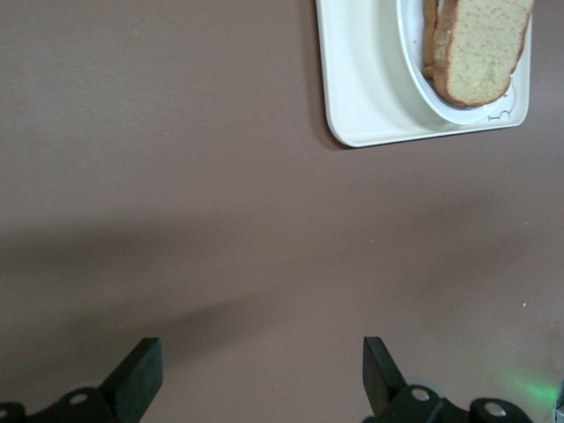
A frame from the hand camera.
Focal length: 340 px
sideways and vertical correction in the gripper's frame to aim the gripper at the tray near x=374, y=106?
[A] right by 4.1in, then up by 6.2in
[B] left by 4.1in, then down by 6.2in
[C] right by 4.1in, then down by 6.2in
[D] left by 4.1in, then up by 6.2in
[A] right by 4.1in, then up by 6.2in
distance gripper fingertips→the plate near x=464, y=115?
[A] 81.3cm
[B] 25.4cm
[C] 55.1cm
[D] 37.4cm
[D] 37.4cm
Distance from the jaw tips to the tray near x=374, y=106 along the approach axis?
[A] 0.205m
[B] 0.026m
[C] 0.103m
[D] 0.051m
[A] 0.205m
